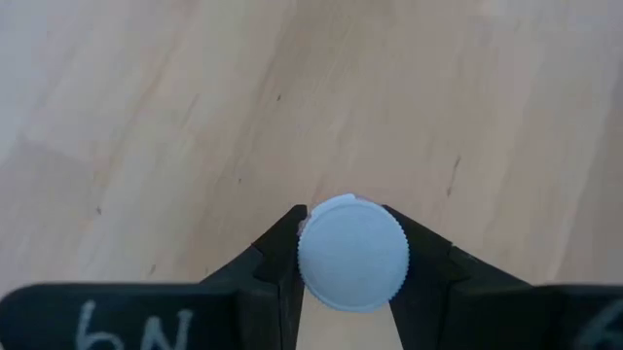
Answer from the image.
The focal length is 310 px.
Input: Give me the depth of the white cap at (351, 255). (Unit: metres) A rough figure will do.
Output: 0.08 m
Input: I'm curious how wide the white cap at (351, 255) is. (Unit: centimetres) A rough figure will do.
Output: 3 cm
